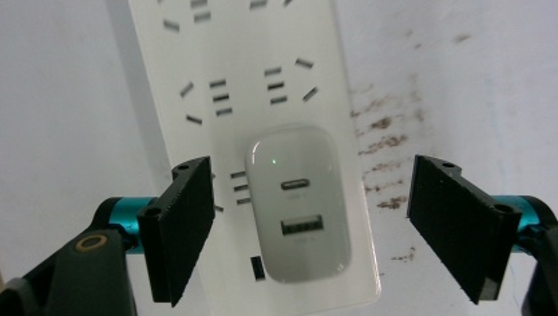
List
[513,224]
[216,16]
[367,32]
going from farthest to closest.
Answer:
[367,32] → [216,16] → [513,224]

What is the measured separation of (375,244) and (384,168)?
0.146 ft

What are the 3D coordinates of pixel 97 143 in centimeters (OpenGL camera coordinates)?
(-10.3, 0.8, -16.3)

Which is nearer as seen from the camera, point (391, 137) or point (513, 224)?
point (513, 224)

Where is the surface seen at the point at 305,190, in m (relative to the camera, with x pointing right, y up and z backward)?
(0.012, -0.015, -0.134)

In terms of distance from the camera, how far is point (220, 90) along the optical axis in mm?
129

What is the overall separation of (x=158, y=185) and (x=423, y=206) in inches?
5.35

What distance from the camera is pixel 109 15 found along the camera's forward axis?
154 millimetres

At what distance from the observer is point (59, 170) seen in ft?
0.545

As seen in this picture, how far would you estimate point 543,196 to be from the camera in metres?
0.159

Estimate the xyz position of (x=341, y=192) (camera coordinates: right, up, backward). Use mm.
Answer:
(29, -16, -133)

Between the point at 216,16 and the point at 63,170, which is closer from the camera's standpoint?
the point at 216,16

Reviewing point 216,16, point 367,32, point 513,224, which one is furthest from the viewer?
point 367,32

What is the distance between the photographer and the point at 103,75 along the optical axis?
0.158 meters

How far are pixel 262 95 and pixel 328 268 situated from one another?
0.086 metres

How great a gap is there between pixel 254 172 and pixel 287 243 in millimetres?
37

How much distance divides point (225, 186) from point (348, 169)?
5.7 centimetres

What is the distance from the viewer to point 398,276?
0.167 meters

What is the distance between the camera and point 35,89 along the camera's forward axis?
0.161 m

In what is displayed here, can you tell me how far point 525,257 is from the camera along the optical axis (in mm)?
164

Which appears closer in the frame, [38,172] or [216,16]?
[216,16]

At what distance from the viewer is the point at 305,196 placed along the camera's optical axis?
134 mm

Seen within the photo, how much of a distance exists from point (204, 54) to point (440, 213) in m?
0.110
